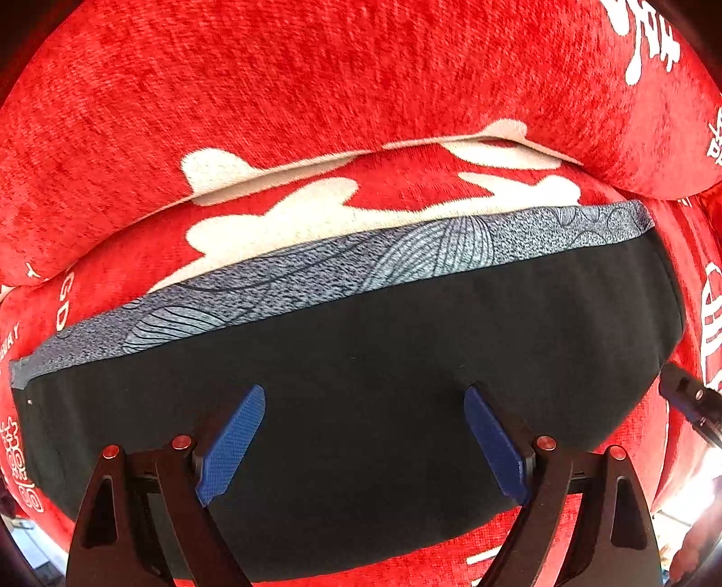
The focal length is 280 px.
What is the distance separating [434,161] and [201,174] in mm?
121

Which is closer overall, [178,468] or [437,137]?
[178,468]

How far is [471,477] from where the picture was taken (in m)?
0.102

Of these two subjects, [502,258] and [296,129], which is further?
[502,258]

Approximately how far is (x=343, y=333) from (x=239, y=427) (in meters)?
0.076

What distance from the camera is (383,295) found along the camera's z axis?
6.04 inches

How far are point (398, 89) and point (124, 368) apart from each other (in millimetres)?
227

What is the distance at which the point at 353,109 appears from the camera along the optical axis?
0.300 feet

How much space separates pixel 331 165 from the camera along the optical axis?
13.1 cm

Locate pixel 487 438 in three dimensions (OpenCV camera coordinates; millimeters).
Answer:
(43, 45, 81)

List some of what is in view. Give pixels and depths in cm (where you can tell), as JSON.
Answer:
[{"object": "grey-blue patterned band", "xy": [342, 270]}, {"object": "red back cushion", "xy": [315, 81]}, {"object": "pants", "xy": [361, 370], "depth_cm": 14.0}]

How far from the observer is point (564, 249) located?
16.4 centimetres

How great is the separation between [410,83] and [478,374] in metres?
0.140

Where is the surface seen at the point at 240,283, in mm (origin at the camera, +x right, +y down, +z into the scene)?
(-69, -14, 149)

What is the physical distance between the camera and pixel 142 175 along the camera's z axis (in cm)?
8.7

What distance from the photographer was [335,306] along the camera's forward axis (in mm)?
151

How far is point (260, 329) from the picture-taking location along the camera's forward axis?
14.8cm

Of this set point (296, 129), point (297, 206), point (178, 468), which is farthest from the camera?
point (297, 206)
